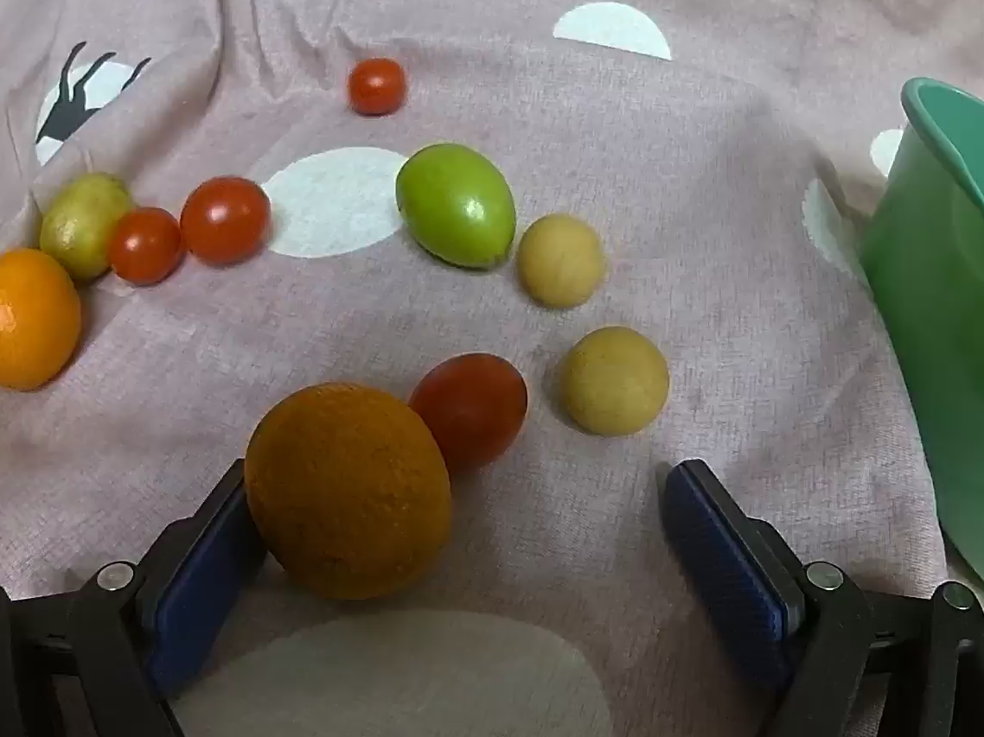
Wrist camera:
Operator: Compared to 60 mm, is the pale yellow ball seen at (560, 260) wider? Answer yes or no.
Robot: no
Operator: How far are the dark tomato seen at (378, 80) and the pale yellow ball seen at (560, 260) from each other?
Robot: 14.0 cm
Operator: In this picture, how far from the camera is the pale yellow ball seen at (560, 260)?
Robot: 14.5 cm
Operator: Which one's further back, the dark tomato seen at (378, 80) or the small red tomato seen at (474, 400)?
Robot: the dark tomato
